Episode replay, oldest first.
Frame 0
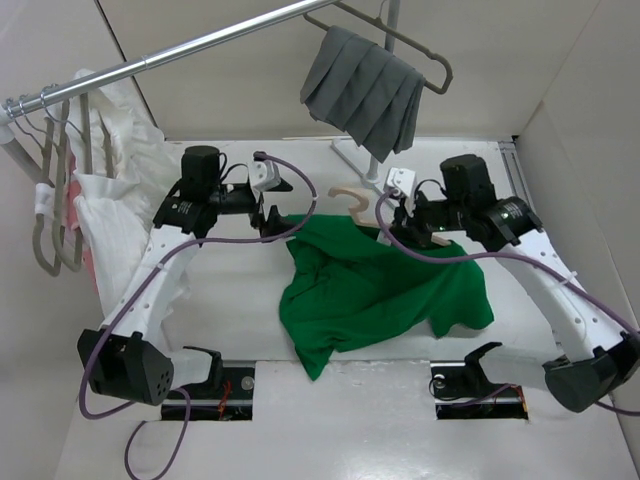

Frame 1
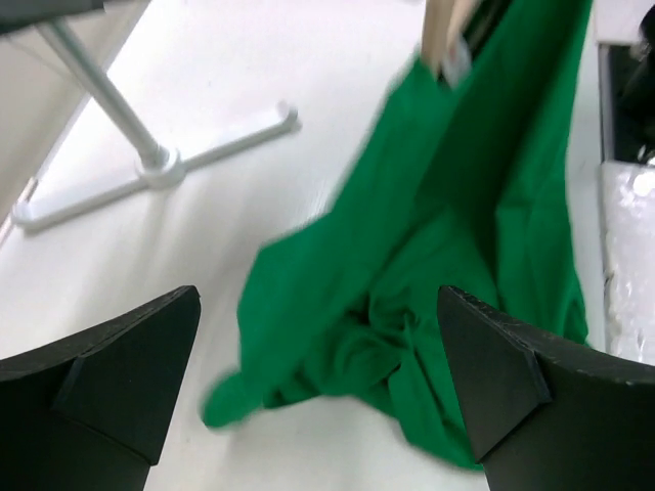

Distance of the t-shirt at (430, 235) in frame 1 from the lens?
The camera is 16.9 inches from the t-shirt at (430, 235) in frame 1.
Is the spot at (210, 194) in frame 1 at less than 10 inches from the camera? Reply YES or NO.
NO
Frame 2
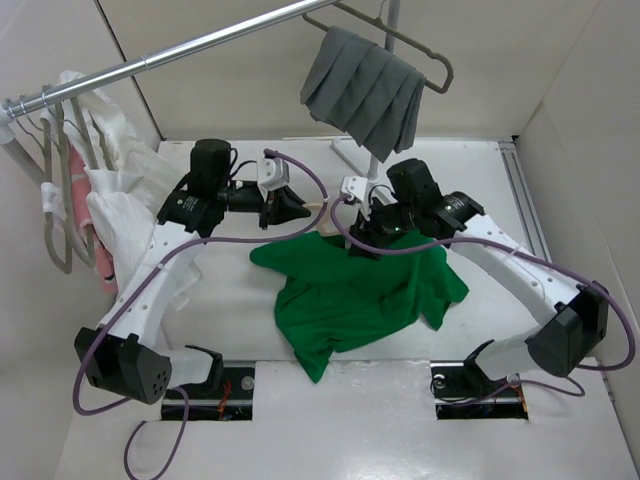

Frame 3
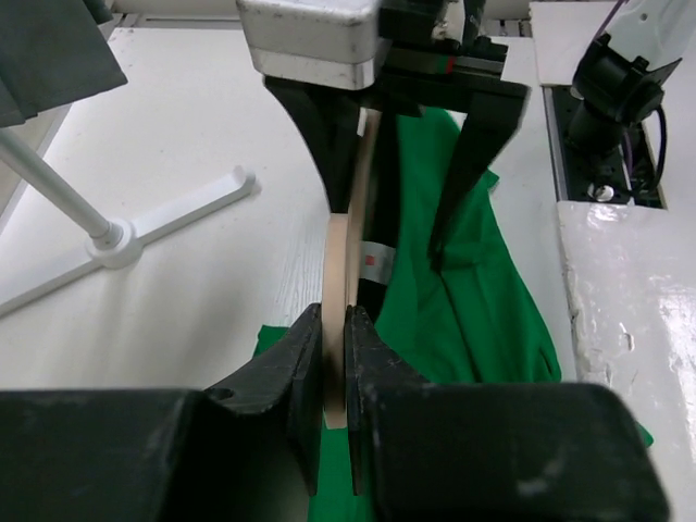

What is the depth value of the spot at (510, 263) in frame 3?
About 18.0 inches.
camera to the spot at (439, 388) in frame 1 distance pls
Estimated at 14.5 inches.
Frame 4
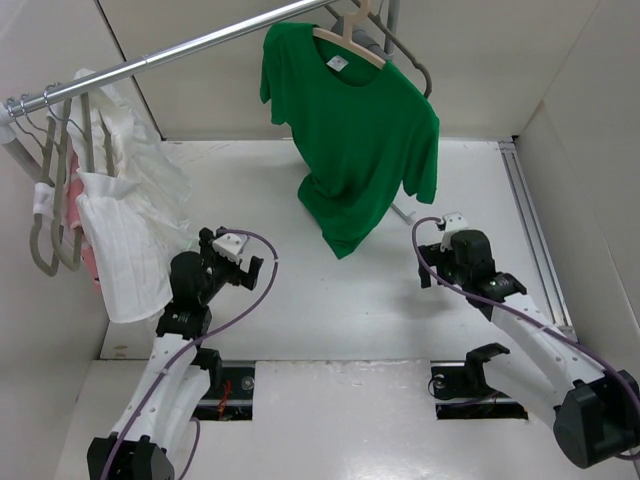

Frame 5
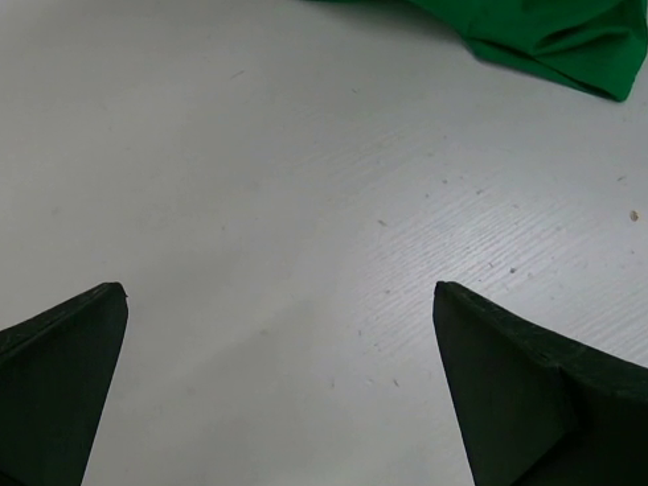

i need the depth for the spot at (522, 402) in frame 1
That's 3.3 inches.
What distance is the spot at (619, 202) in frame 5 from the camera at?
It's about 11.1 inches away.
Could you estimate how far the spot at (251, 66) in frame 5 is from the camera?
Depth: 13.9 inches.
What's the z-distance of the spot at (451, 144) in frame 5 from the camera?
12.2 inches.
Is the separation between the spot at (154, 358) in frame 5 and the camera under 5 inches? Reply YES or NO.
NO
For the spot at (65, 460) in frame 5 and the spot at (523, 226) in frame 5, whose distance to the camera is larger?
The spot at (523, 226) in frame 5 is the more distant one.
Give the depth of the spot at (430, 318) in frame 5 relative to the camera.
Estimated at 10.7 inches.
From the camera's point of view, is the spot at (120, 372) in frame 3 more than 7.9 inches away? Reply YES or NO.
YES
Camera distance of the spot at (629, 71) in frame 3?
I'd estimate 16.8 inches.
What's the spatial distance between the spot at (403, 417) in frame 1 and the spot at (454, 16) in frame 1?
It's about 12.4 inches.
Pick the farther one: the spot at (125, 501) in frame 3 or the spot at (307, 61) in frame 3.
The spot at (307, 61) in frame 3, it's more distant.
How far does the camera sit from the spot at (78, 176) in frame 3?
Looks like 22.8 inches.
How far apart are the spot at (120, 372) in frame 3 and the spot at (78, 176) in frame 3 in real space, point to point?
Estimated: 11.7 inches.
